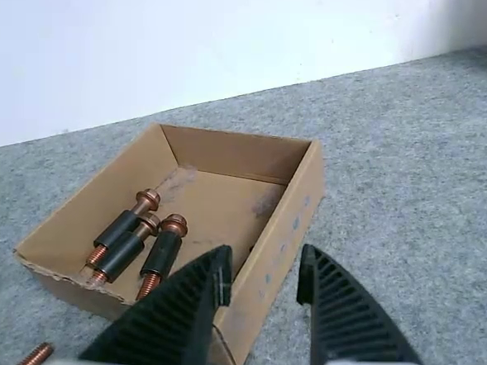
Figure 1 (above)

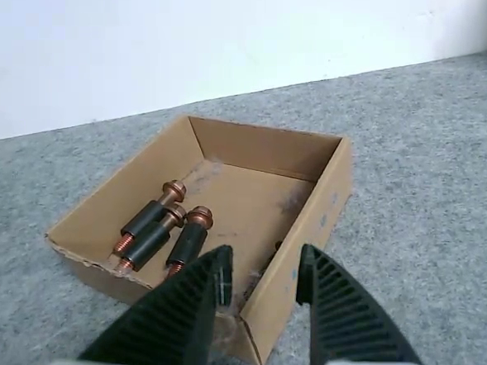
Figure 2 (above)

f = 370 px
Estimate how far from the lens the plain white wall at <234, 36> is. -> 17.5in.
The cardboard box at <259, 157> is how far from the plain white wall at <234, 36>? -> 7.4in.
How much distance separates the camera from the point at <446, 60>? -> 17.6in.
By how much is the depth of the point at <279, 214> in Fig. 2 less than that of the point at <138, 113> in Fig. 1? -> 7.7in.
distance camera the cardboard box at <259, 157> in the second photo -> 13.1in.
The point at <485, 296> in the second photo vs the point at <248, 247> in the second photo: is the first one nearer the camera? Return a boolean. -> True
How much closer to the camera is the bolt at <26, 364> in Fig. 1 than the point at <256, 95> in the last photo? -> 9.6in.
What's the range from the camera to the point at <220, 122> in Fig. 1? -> 17.2in.
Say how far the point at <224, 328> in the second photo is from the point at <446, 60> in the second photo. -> 16.8in.
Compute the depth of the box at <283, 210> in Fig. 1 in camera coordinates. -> 8.9in.
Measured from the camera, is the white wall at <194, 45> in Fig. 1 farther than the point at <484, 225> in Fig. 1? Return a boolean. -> True
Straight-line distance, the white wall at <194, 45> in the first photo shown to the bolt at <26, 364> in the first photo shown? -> 14.0in.
